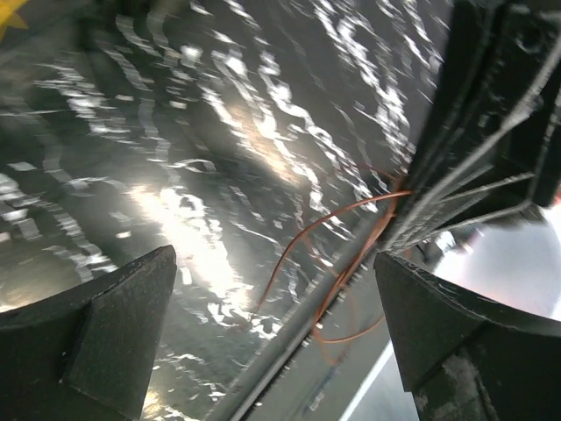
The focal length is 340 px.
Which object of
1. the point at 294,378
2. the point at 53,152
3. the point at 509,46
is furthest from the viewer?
the point at 294,378

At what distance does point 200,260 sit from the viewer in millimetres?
350

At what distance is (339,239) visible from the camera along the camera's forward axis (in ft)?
1.451

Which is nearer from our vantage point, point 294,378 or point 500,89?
point 500,89

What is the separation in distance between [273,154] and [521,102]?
283mm

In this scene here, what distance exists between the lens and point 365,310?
1.520ft

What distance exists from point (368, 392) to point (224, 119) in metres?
0.404

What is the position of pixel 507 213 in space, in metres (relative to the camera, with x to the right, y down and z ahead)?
(0.121, 0.000, 0.181)

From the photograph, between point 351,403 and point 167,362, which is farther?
point 351,403

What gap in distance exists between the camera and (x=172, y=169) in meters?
0.335

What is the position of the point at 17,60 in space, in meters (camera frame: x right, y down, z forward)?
(-0.212, -0.123, 0.272)

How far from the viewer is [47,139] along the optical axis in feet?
0.930

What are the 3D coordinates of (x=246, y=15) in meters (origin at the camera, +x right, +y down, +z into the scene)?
(-0.038, -0.218, 0.373)

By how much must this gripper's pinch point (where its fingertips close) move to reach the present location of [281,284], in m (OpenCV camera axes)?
(0.002, 0.063, 0.251)

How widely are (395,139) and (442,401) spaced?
0.447m

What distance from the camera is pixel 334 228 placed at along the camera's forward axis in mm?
438

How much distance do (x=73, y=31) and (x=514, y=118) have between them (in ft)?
1.101

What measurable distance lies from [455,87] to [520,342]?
0.123 meters

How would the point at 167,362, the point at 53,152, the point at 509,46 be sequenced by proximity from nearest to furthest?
the point at 509,46, the point at 53,152, the point at 167,362

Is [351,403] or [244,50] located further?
[351,403]

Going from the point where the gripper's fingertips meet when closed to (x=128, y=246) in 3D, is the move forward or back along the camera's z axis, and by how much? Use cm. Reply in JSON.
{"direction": "forward", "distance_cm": 16.7}

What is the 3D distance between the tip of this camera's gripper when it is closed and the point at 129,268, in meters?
0.061

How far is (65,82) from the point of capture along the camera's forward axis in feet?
0.949

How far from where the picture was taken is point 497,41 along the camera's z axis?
13.1cm

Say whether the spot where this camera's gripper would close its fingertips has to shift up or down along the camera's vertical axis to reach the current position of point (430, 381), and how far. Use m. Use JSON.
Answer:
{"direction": "down", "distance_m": 0.029}

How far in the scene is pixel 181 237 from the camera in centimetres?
34.0

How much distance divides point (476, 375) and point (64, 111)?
1.105 feet
